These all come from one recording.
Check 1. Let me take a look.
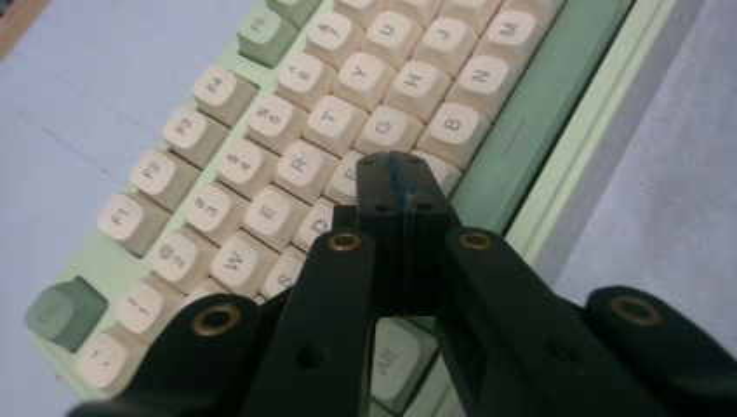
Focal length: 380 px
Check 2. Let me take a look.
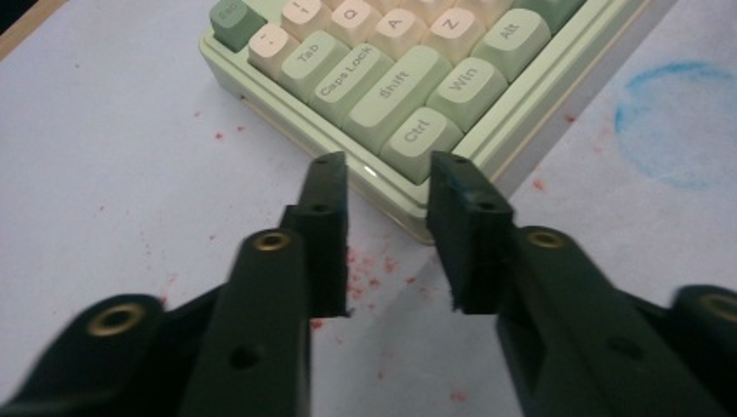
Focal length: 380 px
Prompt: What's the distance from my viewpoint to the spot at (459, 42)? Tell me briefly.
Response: Its depth is about 6.9 inches.

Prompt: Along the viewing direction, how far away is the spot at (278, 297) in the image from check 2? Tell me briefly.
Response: Estimated at 2.5 inches.

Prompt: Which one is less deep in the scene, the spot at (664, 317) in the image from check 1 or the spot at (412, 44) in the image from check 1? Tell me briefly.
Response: The closer one is the spot at (664, 317) in the image from check 1.

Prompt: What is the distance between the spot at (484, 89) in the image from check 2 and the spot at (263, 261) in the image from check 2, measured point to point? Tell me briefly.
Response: Roughly 5.0 inches in a straight line.

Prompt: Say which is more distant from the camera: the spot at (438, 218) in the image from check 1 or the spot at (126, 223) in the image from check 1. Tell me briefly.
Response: It would be the spot at (126, 223) in the image from check 1.

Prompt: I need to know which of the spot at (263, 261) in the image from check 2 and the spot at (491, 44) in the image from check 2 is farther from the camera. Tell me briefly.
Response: The farther one is the spot at (491, 44) in the image from check 2.

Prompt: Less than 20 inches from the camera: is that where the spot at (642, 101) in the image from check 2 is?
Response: yes

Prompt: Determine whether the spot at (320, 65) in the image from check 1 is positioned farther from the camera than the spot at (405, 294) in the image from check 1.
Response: yes

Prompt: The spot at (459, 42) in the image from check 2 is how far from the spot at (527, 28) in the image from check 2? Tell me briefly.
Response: They're about 1.2 inches apart.

